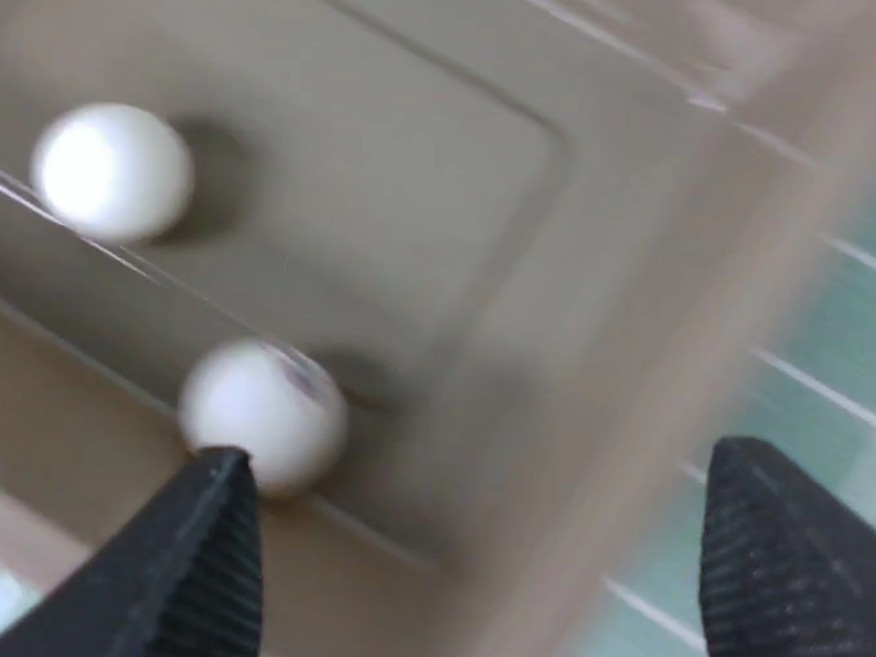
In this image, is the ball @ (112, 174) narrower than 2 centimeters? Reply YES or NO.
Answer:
NO
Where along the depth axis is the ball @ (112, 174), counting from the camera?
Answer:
About 31.0 centimeters from the camera.
